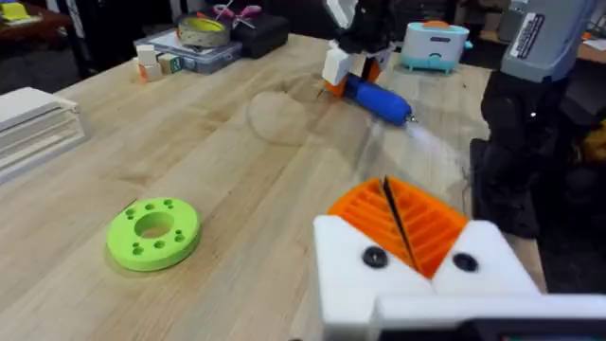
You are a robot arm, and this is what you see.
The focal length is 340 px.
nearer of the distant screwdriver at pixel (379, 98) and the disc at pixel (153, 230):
the disc
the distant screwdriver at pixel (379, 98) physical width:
4.4 centimetres
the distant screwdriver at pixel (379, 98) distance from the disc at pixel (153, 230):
40.7 centimetres
